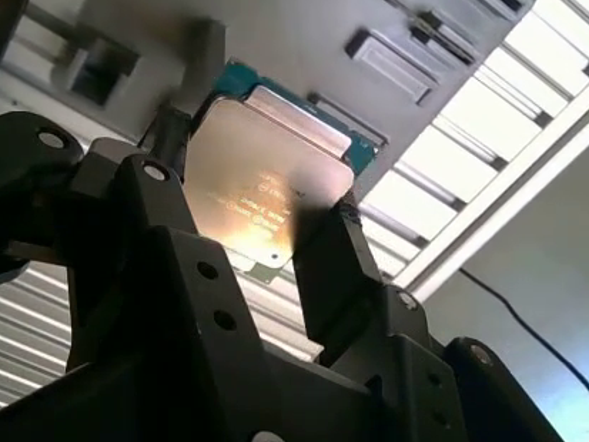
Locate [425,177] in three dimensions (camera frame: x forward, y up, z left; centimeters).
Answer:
(40.6, 3.1, -9.1)

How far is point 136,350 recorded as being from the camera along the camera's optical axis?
7.8cm

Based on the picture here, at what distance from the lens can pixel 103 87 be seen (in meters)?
0.310

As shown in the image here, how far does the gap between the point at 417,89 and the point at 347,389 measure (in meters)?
0.289

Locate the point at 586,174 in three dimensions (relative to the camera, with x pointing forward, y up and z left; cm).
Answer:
(145.0, 11.5, -71.2)

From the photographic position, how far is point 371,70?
0.343 meters

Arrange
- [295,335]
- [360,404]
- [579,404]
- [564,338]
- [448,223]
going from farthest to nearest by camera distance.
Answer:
[579,404] → [564,338] → [295,335] → [448,223] → [360,404]

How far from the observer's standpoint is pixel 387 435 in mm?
84

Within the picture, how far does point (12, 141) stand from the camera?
0.095m

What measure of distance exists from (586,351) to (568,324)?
14.8 centimetres

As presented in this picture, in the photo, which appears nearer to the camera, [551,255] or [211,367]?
[211,367]

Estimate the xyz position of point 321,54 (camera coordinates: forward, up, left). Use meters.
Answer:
(0.340, 0.100, -0.016)

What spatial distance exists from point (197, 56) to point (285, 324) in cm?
24.4

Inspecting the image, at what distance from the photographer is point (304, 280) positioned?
150mm

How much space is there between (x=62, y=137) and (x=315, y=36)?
0.251 metres

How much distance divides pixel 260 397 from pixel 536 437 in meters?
0.057

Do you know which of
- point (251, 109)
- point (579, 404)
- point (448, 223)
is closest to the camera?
point (251, 109)

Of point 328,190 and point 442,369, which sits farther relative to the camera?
point 328,190

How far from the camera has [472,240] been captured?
439 millimetres

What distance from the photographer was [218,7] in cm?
31.8

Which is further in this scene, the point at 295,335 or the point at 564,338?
the point at 564,338

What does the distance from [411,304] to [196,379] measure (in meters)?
0.068

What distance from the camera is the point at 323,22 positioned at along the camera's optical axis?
330 mm
